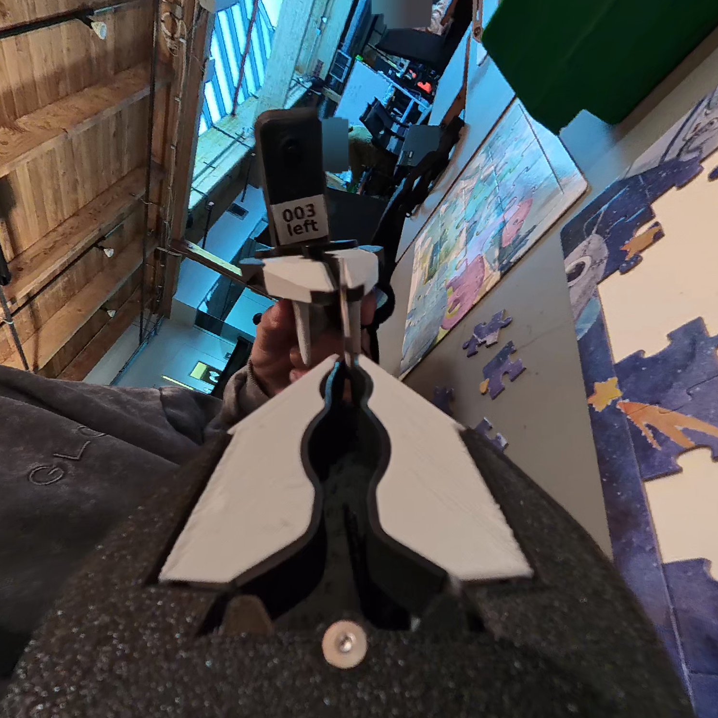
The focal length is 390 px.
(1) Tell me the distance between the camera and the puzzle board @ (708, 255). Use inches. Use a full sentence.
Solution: The distance from the camera to the puzzle board @ (708, 255) is 6.2 in.
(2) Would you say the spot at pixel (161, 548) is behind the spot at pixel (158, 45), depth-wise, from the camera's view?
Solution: No
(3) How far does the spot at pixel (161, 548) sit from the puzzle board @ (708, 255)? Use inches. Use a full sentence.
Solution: The straight-line distance between the puzzle board @ (708, 255) and the spot at pixel (161, 548) is 8.0 in.
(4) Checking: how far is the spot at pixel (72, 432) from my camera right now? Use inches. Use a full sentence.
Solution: The spot at pixel (72, 432) sits 12.7 in from the camera.
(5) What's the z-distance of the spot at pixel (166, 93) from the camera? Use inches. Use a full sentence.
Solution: The z-distance from the camera to the spot at pixel (166, 93) is 199.4 in.
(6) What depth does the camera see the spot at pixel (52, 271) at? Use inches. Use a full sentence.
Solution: The spot at pixel (52, 271) appears at a camera distance of 173.6 in.
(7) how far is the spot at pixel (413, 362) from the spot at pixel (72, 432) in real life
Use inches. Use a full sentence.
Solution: The 3D distance between the spot at pixel (72, 432) and the spot at pixel (413, 362) comes to 12.2 in.
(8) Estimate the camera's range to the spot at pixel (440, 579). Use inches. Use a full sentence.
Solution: The spot at pixel (440, 579) is at a depth of 2.4 in.
